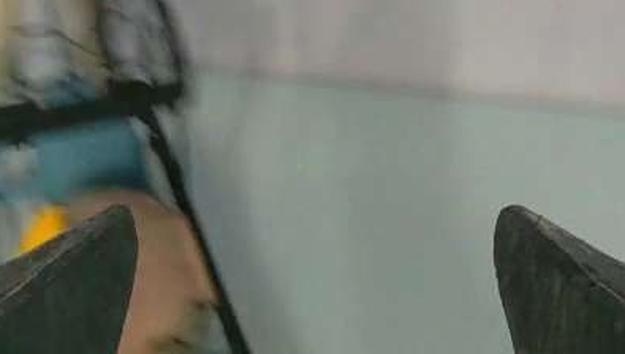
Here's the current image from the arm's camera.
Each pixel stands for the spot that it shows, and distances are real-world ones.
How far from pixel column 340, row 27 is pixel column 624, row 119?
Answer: Just about 29.8 cm.
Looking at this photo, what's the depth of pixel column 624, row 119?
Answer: 67.1 cm from the camera.
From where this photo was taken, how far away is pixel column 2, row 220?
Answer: Somewhere near 52.0 cm.
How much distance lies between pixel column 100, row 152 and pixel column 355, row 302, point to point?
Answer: Straight line: 21.6 cm.
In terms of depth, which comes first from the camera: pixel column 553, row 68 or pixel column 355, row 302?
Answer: Pixel column 355, row 302, I think.
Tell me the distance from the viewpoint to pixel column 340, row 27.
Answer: 63.4 cm from the camera.
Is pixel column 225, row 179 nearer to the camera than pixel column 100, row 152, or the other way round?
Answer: Going with pixel column 100, row 152.
